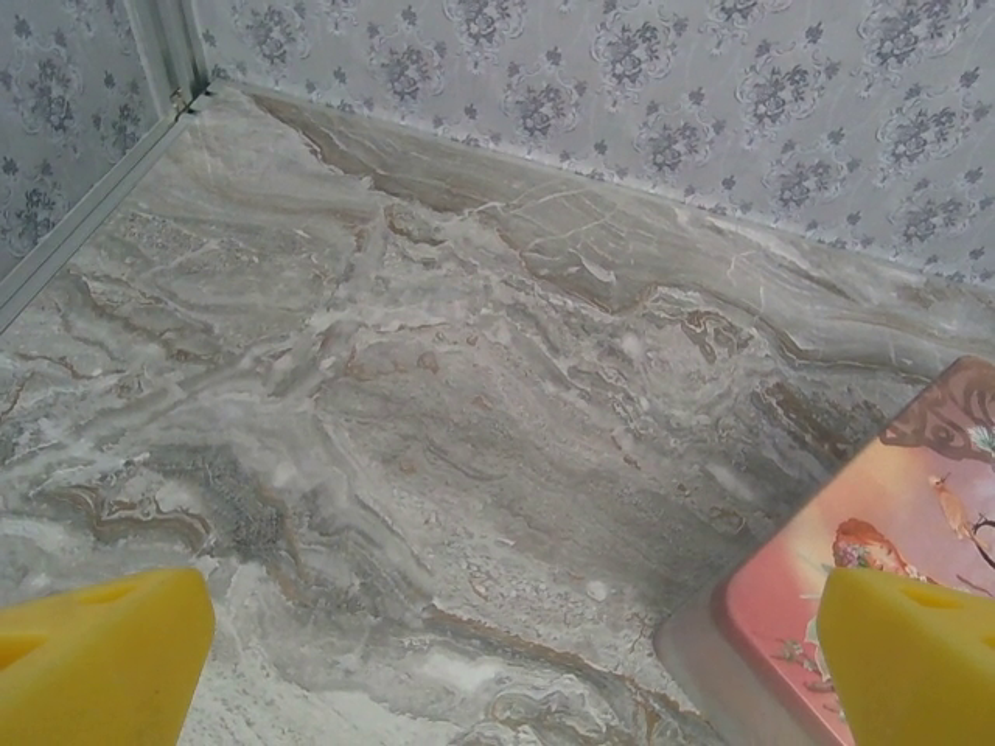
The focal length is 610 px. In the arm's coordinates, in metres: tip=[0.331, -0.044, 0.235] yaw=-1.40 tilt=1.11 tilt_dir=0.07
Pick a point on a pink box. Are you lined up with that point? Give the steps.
Pink box: at (900, 484)
Going straight down, the gripper lands: below the picture
Error right in the picture ~ 0.214 m
Error up in the picture ~ 0.104 m
Picture right, in the arm's axes = (cos(yaw), sin(yaw)) = (cos(-1.40), sin(-1.40)) = (0.170, -0.985)
Picture up, in the arm's axes = (-sin(yaw), cos(yaw)) = (0.985, 0.170)
Move = error right * picture right + error up * picture up = 0.214 * (0.170, -0.985) + 0.104 * (0.985, 0.170) = (0.139, -0.193) m
New position = tip + move = (0.331, -0.044) + (0.139, -0.193) = (0.470, -0.237) m
Length of the move = sqrt(0.139**2 + (-0.193)**2) = 0.238 m
Lined up (within 0.02 m)? 0.238 >= 0.02, so no
